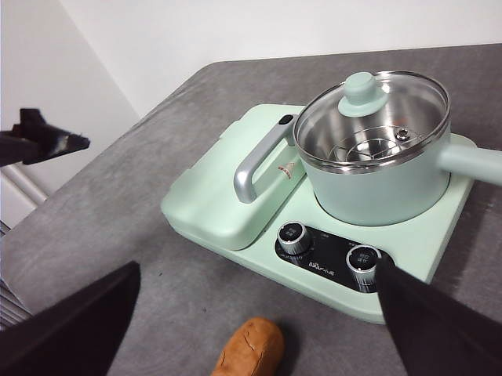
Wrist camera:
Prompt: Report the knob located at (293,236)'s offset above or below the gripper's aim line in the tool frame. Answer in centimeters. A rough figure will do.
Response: Move 12 cm down.

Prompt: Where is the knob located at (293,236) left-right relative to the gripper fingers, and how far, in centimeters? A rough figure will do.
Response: 4 cm right.

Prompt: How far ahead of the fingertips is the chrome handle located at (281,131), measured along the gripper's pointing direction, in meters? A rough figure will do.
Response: 0.34 m from the fingertips.

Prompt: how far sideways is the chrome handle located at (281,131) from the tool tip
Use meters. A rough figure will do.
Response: Maybe 0.03 m right.

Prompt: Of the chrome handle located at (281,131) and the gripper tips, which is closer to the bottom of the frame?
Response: The gripper tips are closer to the bottom edge than the chrome handle located at (281,131).

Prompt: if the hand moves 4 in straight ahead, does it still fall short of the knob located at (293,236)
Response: yes

